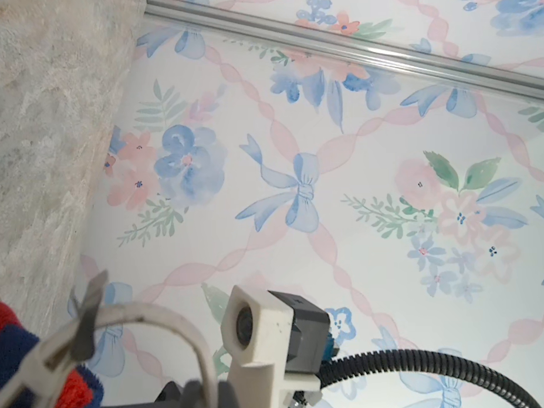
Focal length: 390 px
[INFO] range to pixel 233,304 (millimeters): 215
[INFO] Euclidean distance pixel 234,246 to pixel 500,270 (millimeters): 478
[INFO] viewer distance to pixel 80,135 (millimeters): 489
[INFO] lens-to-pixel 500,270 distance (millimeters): 789
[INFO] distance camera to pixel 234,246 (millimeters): 719
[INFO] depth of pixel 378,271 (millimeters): 756
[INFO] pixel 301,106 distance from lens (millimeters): 780
